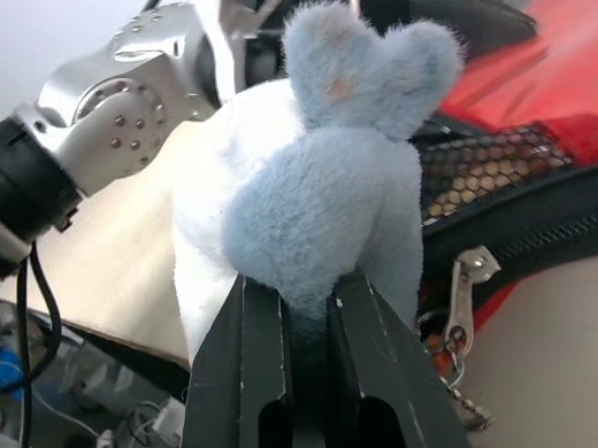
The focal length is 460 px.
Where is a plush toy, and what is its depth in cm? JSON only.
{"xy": [298, 185], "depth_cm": 7.7}
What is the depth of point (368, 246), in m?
0.083
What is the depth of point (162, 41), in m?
0.215
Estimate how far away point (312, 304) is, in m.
0.075
